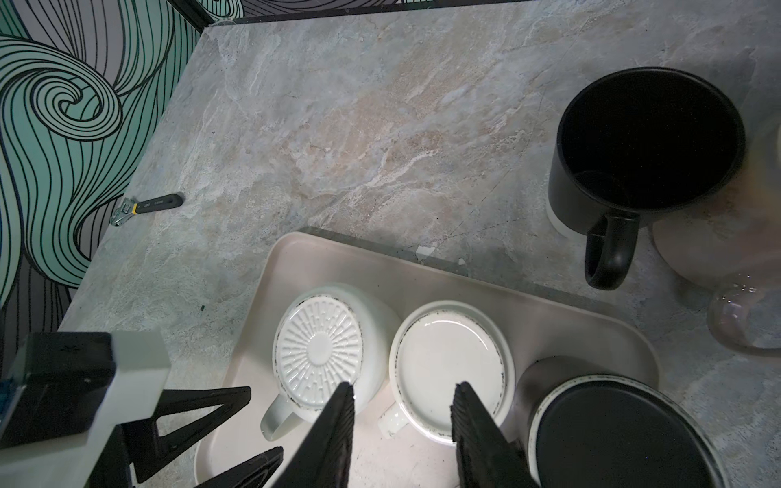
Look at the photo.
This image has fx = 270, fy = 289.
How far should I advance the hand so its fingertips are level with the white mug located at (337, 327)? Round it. roughly 9 centimeters
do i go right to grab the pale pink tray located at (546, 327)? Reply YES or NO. YES
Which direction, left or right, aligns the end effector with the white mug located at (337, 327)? left
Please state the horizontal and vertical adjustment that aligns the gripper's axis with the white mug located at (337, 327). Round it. left 4 centimeters, down 5 centimeters
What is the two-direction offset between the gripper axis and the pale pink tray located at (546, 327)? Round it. right 13 centimeters, down 8 centimeters
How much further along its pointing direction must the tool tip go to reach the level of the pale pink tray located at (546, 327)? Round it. roughly 11 centimeters
